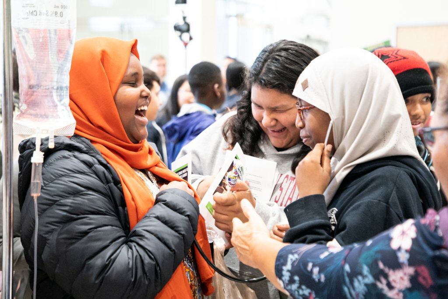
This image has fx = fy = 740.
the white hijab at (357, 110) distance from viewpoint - 169 centimeters.
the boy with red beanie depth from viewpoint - 224 centimeters.
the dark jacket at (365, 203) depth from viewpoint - 157 centimeters.
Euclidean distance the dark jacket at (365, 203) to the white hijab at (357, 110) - 24 centimeters.
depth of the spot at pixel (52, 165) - 162 centimeters.
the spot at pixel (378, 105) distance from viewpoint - 166 centimeters.
